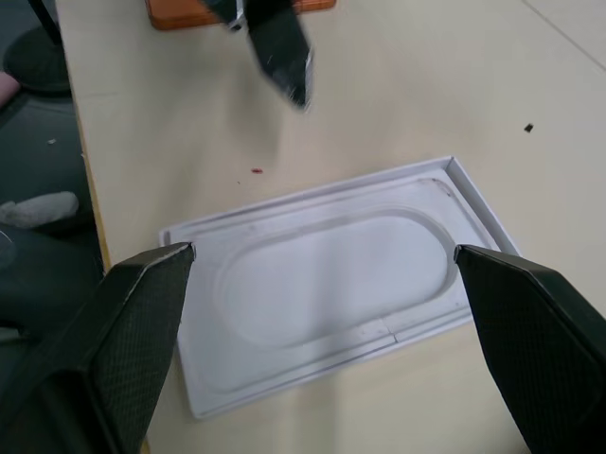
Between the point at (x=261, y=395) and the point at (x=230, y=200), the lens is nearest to the point at (x=261, y=395).
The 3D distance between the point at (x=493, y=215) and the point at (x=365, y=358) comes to twelve centimetres.
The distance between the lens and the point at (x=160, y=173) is twenty-four centimetres.
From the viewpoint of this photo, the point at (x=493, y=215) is twenty-two centimetres away.
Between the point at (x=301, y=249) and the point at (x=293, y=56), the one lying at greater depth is the point at (x=301, y=249).
